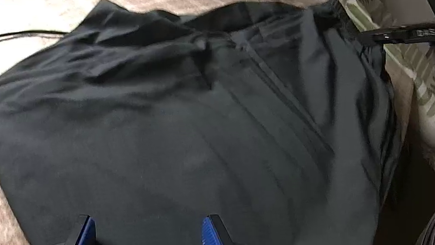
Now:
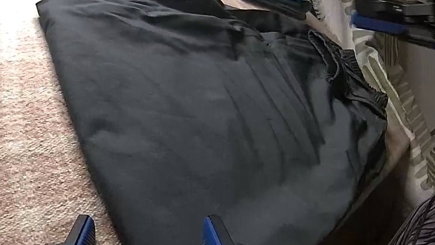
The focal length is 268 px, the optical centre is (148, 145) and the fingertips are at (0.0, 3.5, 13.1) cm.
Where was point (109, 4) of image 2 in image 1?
[43, 80]
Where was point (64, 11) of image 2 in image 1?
out of view
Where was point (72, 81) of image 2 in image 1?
[24, 221]
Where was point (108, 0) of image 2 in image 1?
[41, 75]
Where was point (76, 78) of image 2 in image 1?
[27, 214]
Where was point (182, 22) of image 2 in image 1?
[133, 68]
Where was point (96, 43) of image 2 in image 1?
[41, 146]
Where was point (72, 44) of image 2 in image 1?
[12, 165]
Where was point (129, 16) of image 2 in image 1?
[69, 87]
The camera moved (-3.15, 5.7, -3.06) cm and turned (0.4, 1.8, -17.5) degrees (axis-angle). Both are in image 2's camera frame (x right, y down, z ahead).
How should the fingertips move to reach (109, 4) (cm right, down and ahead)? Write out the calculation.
In image 1: (43, 80)
Lens distortion: large, but it has little effect on this depth
Corrected for the turn = (43, 80) rotated by (-0.4, -1.8, 17.5) degrees = (58, 51)
Disparity in x = 58 - 109 = -51 px
Pixels from centre = 58 - 148 = -90 px
Depth = (focal length * move right - pixels from centre * move ahead) / disparity = (268 * (-3.15) - (-90) * (-3.06)) / (-51) = (-844.2 - 275.4) / (-51) = -1119.6 / (-51) = 22.0 cm
Right of the camera ≈ -3.5 cm
Down from the camera ≈ -12.9 cm
From the fingertips = (right, down, depth) - fingertips = (-3.5, -12.9, 22.0) - (0.0, 3.5, 13.1) = (-3.5, -16.4, 8.9) cm
Between the fingers? no
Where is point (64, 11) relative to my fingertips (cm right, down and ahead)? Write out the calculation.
In image 1: out of view, so can't triangulate
Depth by eye ≈ 19.5 cm
Right of the camera ≈ -6.9 cm
Down from the camera ≈ -11.1 cm
From the fingertips = (right, down, depth) - fingertips = (-6.9, -11.1, 19.5) - (0.0, 3.5, 13.1) = (-6.9, -14.6, 6.4) cm
Between the fingers? no
